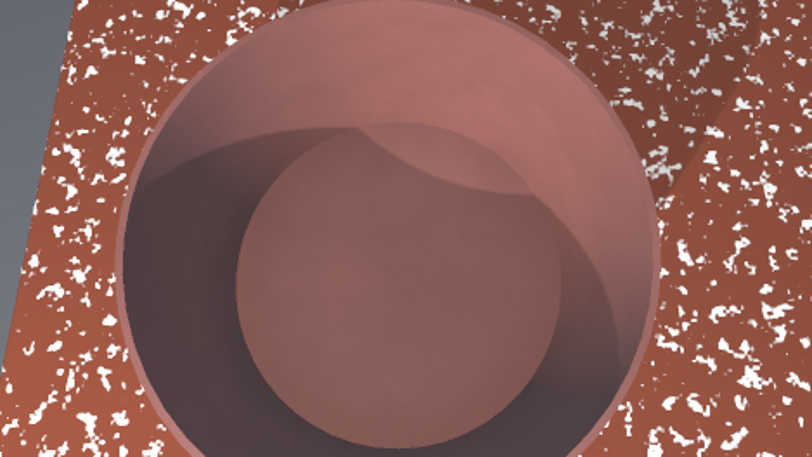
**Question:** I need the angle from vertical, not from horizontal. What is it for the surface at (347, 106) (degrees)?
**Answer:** 7

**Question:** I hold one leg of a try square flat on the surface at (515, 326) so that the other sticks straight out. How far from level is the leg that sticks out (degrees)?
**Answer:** 90

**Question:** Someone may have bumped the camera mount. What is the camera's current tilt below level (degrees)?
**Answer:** 79

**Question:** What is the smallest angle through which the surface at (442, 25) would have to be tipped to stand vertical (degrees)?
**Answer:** 2

